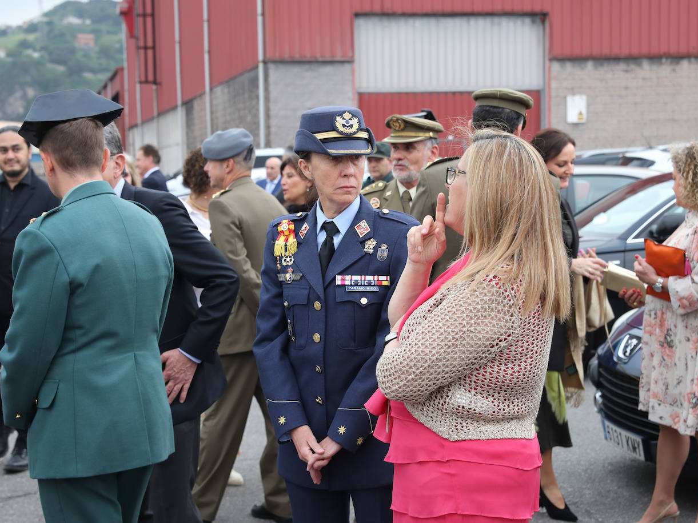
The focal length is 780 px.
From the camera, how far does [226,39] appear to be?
20.6m

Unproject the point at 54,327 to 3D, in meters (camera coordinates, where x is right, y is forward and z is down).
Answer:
(-0.88, 2.32, 0.20)

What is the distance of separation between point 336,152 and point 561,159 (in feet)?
6.53

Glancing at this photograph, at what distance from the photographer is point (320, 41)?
17483 millimetres

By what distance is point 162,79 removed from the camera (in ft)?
99.1

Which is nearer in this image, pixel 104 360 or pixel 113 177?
pixel 104 360

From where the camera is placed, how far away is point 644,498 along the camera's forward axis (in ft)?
15.1

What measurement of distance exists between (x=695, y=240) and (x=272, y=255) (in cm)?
225

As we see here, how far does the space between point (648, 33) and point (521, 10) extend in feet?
10.7

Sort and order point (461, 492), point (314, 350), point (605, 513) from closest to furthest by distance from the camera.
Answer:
point (461, 492) < point (314, 350) < point (605, 513)

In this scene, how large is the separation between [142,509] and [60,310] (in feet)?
5.10

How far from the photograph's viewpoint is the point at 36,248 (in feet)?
7.57

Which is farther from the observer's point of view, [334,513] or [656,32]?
[656,32]

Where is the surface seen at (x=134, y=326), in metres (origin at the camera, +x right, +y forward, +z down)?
(-0.68, 2.48, 0.21)

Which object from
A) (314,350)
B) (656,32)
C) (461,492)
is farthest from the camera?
(656,32)

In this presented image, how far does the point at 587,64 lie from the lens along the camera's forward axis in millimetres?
18687

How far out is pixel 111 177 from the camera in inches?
124

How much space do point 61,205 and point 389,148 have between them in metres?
4.56

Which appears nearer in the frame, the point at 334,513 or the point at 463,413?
the point at 463,413

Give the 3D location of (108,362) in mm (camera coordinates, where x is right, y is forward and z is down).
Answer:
(-744, 2410, 313)

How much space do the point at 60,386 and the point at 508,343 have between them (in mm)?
1347

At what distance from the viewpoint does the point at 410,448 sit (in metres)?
2.30

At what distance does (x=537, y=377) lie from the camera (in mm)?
2269
